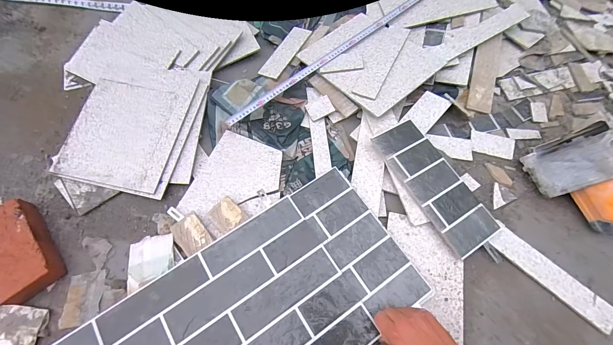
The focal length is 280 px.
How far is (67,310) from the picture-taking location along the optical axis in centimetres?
55.0

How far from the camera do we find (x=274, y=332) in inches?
18.79

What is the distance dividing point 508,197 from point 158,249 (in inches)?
29.60

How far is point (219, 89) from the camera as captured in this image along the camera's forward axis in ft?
2.283

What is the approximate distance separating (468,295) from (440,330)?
0.549ft

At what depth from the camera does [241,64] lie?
79.9 cm

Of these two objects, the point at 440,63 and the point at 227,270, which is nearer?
the point at 227,270

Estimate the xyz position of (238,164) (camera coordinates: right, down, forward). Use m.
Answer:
(-0.157, -0.018, 0.651)

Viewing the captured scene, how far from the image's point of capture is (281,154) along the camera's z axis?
663 millimetres

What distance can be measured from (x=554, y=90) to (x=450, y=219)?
469 mm

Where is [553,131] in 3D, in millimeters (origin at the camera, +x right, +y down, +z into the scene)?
(595, -100, 676)

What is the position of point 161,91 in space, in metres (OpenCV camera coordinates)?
(-0.360, -0.202, 0.696)

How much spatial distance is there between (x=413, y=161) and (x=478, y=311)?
317 mm

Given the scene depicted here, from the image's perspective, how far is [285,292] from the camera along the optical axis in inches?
19.79

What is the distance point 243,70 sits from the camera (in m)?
0.793

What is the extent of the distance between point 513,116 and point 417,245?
1.384ft

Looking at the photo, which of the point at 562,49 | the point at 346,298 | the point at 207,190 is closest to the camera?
the point at 346,298

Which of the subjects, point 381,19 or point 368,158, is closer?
point 368,158

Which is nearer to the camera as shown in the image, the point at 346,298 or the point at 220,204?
the point at 346,298

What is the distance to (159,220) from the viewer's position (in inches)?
24.21

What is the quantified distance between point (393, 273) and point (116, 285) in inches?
21.45

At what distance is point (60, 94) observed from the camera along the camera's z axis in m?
0.785

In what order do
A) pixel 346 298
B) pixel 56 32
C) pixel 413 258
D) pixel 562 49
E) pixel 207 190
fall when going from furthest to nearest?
pixel 56 32 > pixel 562 49 > pixel 207 190 > pixel 413 258 > pixel 346 298
